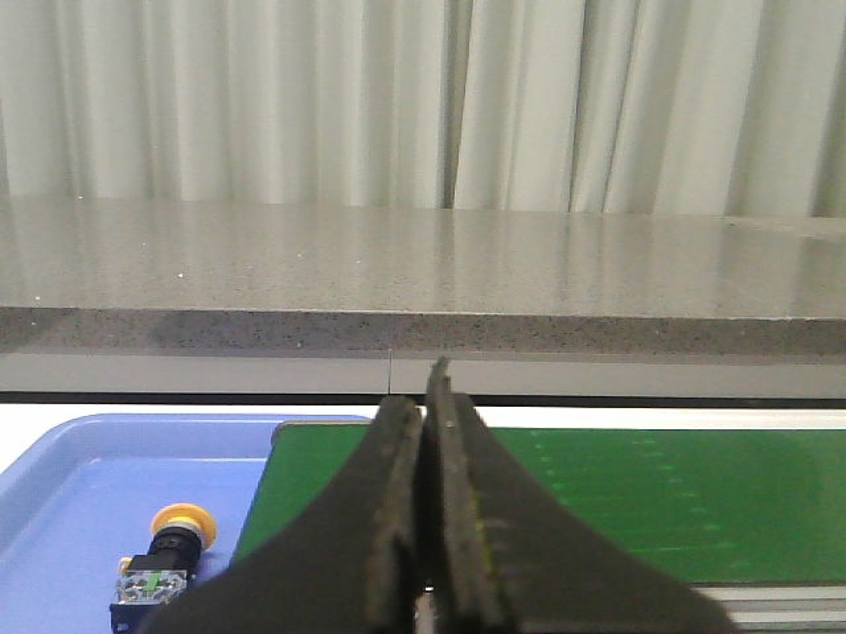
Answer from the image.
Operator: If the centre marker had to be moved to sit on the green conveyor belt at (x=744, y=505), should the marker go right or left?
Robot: Right
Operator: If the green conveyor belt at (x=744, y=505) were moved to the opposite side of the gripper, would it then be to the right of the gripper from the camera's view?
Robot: No
